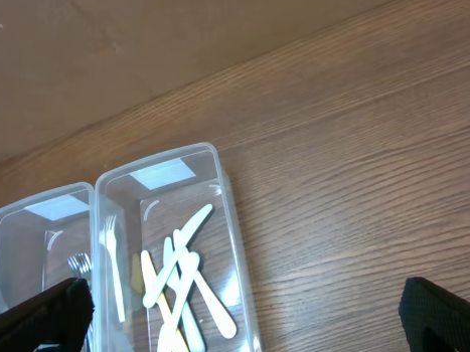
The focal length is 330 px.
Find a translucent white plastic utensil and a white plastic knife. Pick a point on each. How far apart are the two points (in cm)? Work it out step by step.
Translucent white plastic utensil: pixel (225, 323), depth ~ 43.5 cm
White plastic knife: pixel (194, 223), depth ~ 49.6 cm
Offset in the image plane ~ 13.4 cm
Depth offset = 49.6 - 43.5 = 6.1 cm
Distance = sqrt(offset in the image plane**2 + depth offset**2) = sqrt(13.4**2 + 6.1**2) = 14.7 cm
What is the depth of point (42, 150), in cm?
66.0
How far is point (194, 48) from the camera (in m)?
0.542
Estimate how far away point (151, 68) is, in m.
0.556
